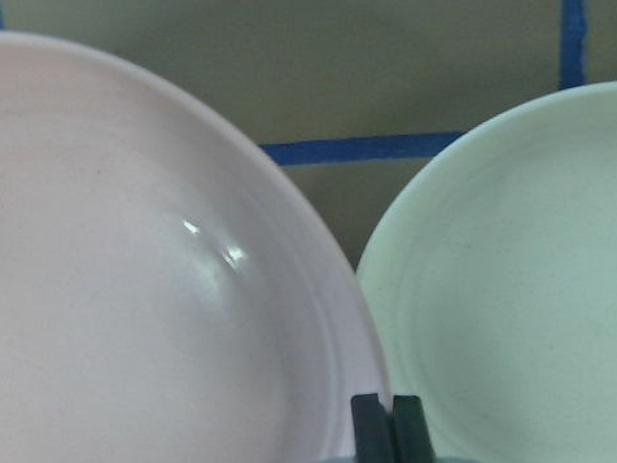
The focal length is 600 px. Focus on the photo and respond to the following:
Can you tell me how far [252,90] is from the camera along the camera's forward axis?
0.249 m

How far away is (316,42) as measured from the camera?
9.39 inches

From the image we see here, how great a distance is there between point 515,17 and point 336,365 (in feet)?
0.482

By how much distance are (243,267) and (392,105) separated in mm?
101

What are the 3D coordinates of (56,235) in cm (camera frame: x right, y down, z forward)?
(-7.7, 0.1, 18.7)

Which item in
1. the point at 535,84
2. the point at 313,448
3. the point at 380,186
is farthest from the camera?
the point at 380,186

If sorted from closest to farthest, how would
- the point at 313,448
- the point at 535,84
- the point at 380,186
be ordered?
the point at 313,448
the point at 535,84
the point at 380,186

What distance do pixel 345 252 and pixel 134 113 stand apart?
0.121 m

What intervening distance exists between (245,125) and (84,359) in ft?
0.369

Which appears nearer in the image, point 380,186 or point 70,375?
point 70,375

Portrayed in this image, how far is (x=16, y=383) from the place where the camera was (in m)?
0.203

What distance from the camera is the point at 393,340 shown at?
24.8 cm

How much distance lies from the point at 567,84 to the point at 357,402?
0.150 m

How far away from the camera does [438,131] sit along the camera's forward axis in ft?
0.785

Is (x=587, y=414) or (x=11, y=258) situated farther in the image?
(x=587, y=414)

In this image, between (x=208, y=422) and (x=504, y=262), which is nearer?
(x=208, y=422)

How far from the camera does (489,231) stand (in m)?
0.231

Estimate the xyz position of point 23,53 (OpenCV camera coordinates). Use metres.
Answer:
(-0.072, -0.045, 0.156)

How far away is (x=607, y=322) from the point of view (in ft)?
0.763

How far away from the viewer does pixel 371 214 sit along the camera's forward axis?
0.833 feet

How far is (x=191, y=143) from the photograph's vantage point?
16.7cm

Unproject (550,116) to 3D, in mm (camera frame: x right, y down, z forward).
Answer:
(83, -40, 201)
